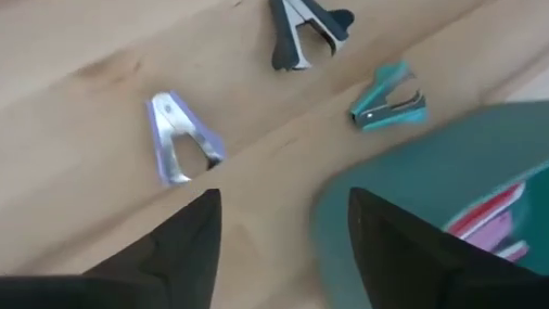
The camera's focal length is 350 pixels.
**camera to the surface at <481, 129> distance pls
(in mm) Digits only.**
263

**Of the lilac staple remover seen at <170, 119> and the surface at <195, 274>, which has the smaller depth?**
surface at <195, 274>

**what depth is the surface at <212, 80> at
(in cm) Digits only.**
22.6

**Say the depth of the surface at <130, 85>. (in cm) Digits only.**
20.6

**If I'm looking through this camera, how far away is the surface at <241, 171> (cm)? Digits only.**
24.7

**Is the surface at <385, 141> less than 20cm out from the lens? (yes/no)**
No.

